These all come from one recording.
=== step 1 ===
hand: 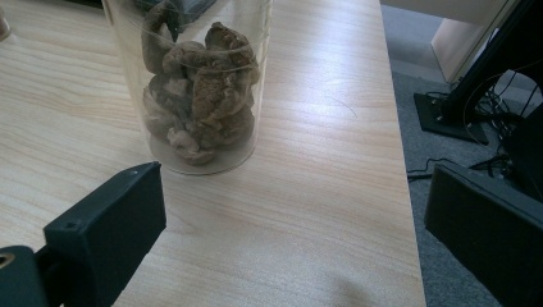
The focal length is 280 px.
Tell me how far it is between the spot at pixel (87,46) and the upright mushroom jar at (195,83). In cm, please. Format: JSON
{"value_cm": 16.8}

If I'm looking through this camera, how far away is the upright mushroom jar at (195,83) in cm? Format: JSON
{"value_cm": 11.2}

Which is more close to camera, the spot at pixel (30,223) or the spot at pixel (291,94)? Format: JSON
{"value": "spot at pixel (30,223)"}

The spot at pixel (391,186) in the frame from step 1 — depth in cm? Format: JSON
{"value_cm": 15.7}

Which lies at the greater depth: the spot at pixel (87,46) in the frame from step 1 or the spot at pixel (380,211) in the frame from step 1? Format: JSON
{"value": "spot at pixel (87,46) in the frame from step 1"}

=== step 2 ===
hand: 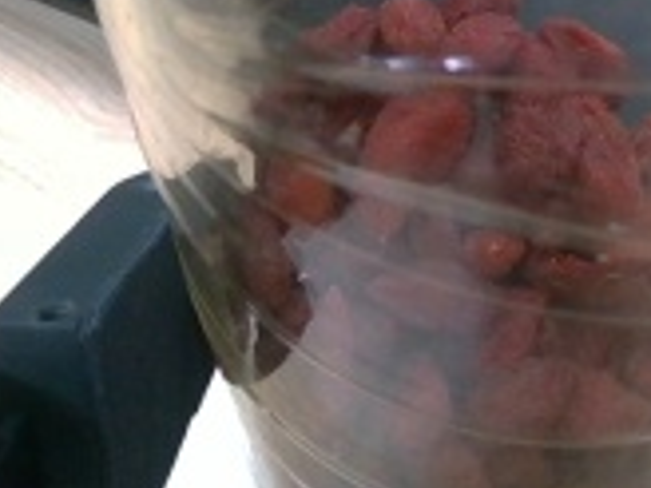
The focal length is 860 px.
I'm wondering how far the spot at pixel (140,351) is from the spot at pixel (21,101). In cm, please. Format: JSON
{"value_cm": 13.2}

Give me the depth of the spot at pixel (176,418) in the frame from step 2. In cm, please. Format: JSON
{"value_cm": 8.8}

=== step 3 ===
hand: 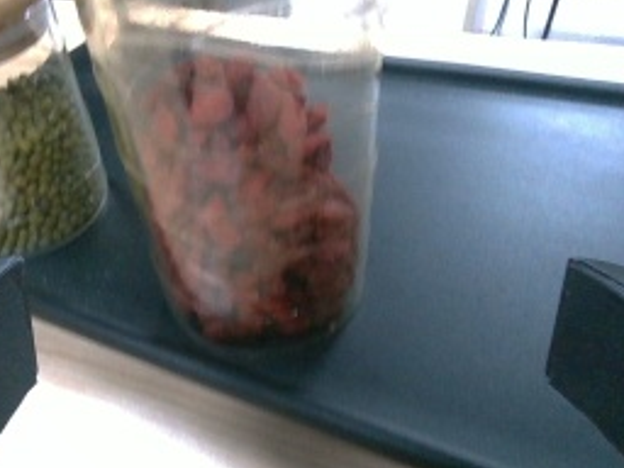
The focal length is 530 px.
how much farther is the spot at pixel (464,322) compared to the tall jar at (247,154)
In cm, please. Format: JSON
{"value_cm": 4.4}

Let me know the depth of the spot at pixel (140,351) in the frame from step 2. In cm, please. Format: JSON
{"value_cm": 7.9}

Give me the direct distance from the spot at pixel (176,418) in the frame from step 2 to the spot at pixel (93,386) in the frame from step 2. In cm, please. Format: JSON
{"value_cm": 1.8}

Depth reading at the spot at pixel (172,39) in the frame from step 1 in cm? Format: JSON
{"value_cm": 9.9}

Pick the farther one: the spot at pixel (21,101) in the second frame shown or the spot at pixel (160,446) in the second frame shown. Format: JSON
{"value": "spot at pixel (21,101) in the second frame shown"}

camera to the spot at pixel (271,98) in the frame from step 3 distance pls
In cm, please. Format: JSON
{"value_cm": 11.0}

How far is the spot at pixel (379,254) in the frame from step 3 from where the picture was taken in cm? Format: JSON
{"value_cm": 18.2}

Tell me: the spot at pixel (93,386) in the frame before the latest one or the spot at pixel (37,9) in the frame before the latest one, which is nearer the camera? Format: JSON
{"value": "spot at pixel (93,386) in the frame before the latest one"}

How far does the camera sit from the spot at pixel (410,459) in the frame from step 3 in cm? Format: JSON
{"value_cm": 13.2}

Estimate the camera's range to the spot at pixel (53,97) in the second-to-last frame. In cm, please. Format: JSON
{"value_cm": 19.5}

